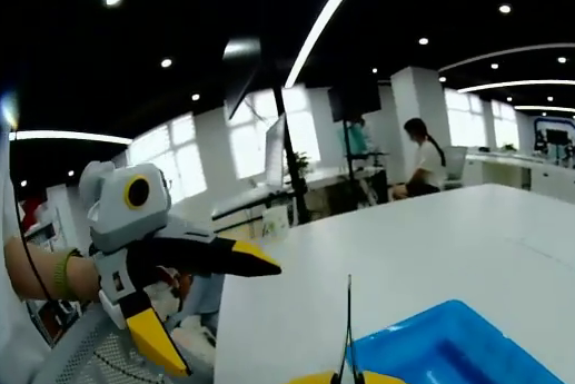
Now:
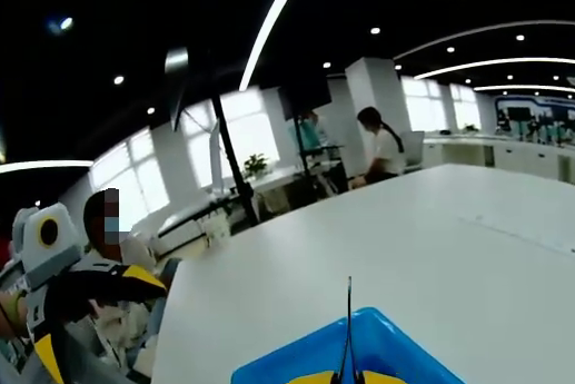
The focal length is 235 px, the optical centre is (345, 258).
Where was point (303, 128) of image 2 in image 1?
[351, 132]
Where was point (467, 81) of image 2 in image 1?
[508, 99]
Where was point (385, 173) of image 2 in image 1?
[426, 184]
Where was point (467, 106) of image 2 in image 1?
[507, 124]
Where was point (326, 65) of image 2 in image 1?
[373, 70]
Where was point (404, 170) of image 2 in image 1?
[445, 184]
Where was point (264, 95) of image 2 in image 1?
[309, 94]
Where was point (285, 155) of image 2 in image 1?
[327, 156]
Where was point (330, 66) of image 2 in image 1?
[377, 72]
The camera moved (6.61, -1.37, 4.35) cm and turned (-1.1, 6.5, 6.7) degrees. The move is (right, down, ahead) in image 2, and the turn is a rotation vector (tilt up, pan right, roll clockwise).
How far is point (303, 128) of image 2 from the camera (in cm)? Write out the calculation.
Same point in image 1: (351, 132)
Lens distortion: too large to triangulate
Depth by eye: about 163.9 cm
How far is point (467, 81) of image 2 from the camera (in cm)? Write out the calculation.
Same point in image 1: (508, 99)
Lens distortion: too large to triangulate
Depth by eye: about 431.1 cm
